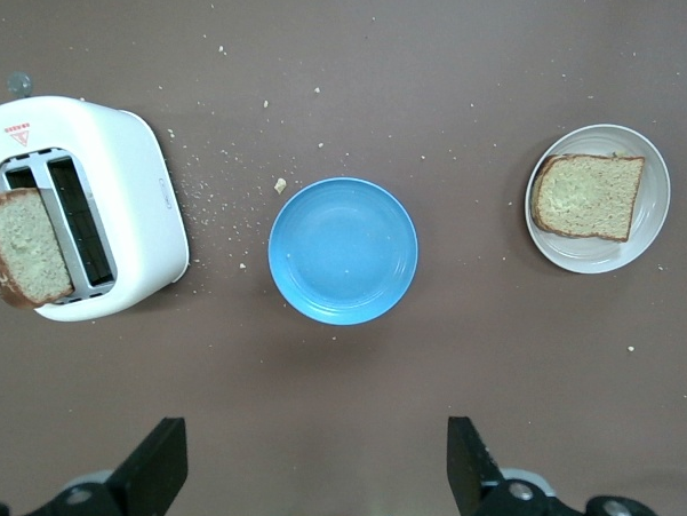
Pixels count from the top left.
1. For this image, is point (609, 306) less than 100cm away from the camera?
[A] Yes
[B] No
A
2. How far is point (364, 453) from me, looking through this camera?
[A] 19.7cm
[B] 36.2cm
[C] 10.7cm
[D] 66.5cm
D
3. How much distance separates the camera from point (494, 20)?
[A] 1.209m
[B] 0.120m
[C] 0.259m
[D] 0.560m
D
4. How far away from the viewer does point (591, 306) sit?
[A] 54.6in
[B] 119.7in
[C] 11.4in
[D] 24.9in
D
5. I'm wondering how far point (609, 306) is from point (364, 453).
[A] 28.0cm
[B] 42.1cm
B
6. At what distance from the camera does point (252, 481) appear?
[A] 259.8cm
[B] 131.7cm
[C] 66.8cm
C
